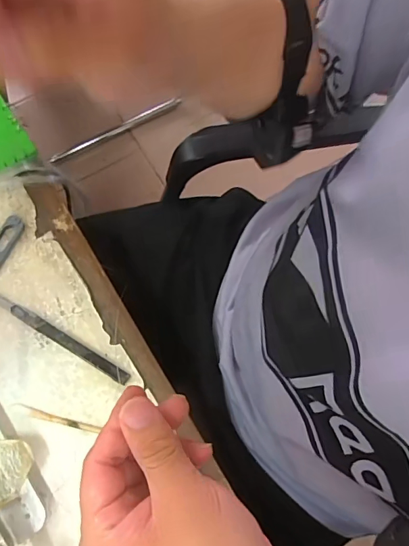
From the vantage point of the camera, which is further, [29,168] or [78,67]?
[29,168]

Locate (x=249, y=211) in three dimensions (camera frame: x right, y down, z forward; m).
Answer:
(0.050, -0.069, 0.566)

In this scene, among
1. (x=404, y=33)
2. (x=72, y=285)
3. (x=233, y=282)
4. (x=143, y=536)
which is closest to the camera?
(x=143, y=536)

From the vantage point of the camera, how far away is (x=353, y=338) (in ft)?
1.023

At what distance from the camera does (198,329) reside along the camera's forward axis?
518mm

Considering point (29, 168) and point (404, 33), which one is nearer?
point (404, 33)

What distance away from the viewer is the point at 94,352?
0.385 meters

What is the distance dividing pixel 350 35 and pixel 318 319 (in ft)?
0.657

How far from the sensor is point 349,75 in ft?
1.223

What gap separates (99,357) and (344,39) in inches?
12.11

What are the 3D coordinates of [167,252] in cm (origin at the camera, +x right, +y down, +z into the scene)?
(-5.0, -2.1, 55.0)

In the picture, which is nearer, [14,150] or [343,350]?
[343,350]

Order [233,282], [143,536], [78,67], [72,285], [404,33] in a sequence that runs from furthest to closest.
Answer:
[233,282] → [72,285] → [404,33] → [78,67] → [143,536]

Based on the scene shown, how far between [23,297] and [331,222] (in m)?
0.276

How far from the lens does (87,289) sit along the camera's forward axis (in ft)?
1.322

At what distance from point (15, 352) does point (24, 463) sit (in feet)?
0.339

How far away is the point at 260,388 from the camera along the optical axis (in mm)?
406

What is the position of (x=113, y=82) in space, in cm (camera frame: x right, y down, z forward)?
(-4.8, -9.2, 22.7)

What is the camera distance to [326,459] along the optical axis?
351mm

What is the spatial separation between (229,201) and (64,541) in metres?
0.425

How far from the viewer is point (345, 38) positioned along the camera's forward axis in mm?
352

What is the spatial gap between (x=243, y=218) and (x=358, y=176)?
245 millimetres

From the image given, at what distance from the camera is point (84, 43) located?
0.676 feet
